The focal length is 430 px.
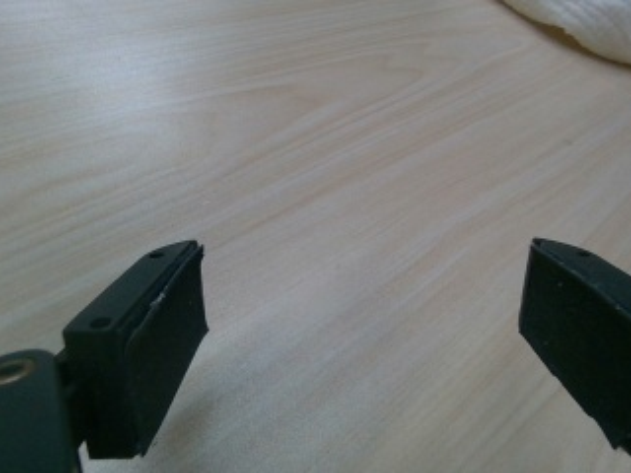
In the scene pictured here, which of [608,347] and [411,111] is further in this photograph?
[411,111]

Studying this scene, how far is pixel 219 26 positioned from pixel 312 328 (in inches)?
7.28

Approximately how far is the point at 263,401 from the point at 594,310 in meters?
0.092

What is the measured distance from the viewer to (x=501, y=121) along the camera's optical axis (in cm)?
24.6

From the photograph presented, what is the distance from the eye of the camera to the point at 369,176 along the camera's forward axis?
19.5 cm

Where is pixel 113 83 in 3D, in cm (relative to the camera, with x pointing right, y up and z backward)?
(-9.2, 6.9, -19.5)

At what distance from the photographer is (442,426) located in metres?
0.135

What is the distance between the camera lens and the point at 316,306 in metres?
0.151

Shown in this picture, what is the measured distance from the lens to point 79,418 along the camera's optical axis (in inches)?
2.61

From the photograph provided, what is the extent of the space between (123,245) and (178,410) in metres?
0.061

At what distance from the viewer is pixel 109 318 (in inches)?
2.64

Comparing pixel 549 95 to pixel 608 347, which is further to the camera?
pixel 549 95

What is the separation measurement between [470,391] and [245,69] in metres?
0.183

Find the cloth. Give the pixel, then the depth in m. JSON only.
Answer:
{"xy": [624, 30], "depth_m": 0.322}

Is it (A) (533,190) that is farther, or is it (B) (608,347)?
(A) (533,190)

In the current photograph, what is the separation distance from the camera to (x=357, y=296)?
15.7 centimetres

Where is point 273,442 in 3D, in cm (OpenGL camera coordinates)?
(-1.2, -5.9, -12.2)

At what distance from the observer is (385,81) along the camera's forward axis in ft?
0.799
